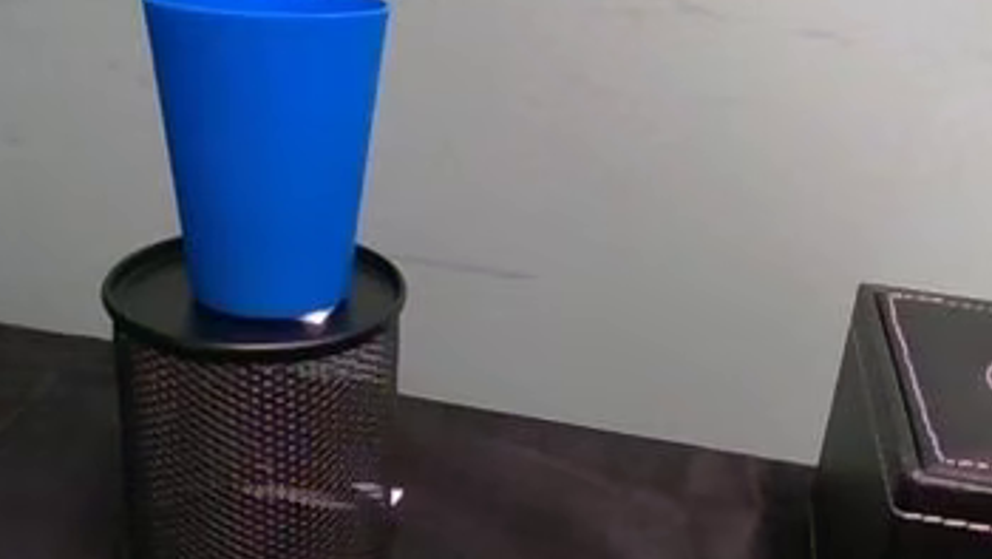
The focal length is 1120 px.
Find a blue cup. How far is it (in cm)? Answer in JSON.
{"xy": [267, 66], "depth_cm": 26.4}
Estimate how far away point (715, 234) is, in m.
0.69
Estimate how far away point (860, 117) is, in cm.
64.0
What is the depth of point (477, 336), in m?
0.75
